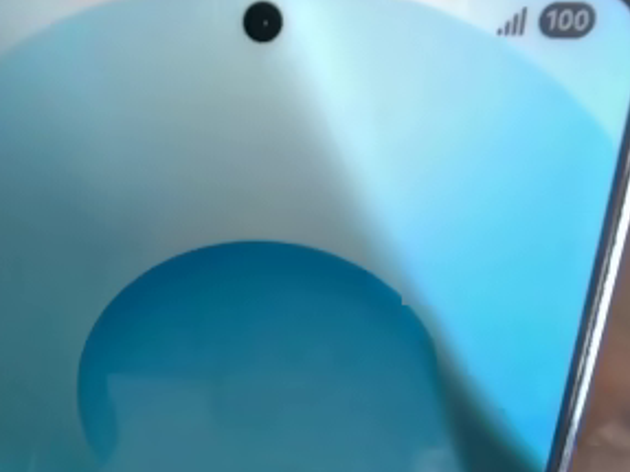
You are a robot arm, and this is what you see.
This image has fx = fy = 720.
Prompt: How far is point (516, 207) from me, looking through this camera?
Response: about 7.2 cm

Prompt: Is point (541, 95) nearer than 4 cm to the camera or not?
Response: no

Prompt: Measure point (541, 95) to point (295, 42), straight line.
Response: about 2.3 cm

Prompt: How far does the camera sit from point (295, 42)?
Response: about 6.6 cm

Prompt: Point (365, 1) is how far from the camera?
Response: about 6.5 cm

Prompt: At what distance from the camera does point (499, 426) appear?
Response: about 8.1 cm

